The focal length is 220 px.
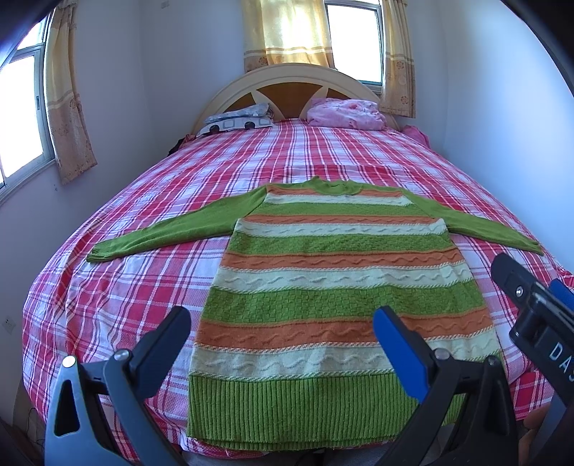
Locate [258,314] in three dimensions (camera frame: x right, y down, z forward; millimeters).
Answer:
(-28, 85, 261)

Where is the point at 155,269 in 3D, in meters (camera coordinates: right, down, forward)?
(-0.218, 0.043, 0.337)

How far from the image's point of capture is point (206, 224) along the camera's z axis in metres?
0.429

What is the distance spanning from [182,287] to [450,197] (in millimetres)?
672

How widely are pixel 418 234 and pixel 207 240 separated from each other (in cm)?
38.4

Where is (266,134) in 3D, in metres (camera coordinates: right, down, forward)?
(-0.085, -0.614, 1.131)

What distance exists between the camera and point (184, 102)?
1585 mm

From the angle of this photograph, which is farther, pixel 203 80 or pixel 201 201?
pixel 203 80

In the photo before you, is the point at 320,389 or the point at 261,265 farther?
the point at 261,265

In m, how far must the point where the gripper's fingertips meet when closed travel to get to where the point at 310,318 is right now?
0.131

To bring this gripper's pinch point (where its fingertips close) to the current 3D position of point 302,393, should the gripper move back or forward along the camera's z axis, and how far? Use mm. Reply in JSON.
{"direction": "forward", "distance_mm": 53}

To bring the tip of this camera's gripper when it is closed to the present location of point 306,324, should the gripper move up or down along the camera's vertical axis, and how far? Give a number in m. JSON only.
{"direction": "down", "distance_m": 0.057}

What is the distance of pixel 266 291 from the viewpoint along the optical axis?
0.936 ft

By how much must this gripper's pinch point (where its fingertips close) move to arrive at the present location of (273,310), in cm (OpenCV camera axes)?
(-0.9, 4.5, 13.1)

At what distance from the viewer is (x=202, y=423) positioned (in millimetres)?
156

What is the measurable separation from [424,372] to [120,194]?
941mm

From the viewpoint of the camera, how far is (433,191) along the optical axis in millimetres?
501

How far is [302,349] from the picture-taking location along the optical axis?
0.219 metres

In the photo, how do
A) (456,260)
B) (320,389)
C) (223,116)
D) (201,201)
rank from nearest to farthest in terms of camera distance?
(320,389)
(456,260)
(201,201)
(223,116)

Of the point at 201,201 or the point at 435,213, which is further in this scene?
the point at 201,201

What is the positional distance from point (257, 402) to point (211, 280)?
18.5 cm

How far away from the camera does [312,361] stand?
0.207 meters

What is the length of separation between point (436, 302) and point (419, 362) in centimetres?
24.3

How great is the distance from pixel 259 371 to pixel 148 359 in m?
0.172

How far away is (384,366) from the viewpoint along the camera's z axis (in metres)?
0.192

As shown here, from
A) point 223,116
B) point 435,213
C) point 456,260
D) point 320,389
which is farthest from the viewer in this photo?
point 223,116

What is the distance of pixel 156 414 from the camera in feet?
0.537
